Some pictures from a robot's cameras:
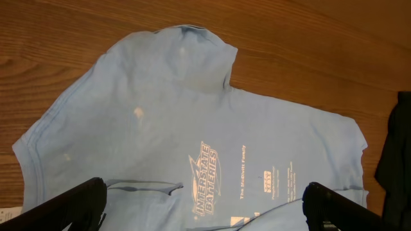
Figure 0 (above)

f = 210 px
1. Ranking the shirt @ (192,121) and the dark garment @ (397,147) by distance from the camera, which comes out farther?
Looks like the dark garment.
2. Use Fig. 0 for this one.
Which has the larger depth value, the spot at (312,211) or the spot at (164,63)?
Farther: the spot at (164,63)
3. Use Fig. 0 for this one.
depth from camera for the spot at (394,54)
About 70 centimetres from the camera.
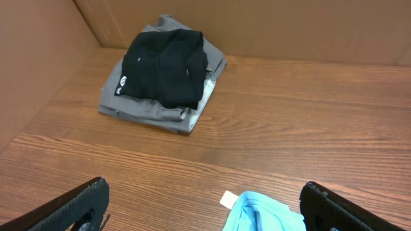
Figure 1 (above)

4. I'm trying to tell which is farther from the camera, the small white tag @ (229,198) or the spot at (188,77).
The spot at (188,77) is further away.
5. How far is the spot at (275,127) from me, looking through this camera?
The spot at (275,127) sits about 47 centimetres away.
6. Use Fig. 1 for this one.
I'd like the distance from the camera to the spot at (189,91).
About 45 centimetres from the camera.
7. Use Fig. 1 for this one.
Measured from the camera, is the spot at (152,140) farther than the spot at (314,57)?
nope
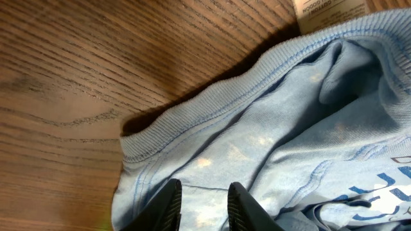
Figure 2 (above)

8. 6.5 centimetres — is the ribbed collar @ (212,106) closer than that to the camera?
nope
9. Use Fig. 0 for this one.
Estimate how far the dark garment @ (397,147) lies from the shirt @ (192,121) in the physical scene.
That's roughly 64 centimetres.
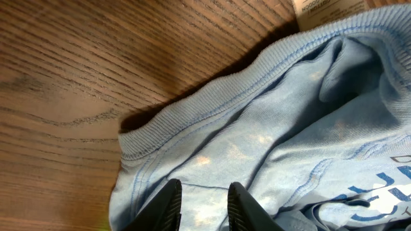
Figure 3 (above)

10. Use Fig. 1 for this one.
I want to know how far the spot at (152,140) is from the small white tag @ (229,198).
Close to 21 centimetres.
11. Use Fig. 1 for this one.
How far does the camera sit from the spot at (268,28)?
Depth: 56 centimetres.
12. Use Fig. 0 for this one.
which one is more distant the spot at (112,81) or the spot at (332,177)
Looks like the spot at (332,177).
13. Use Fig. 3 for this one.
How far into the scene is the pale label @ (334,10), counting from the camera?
Estimated at 9 centimetres.
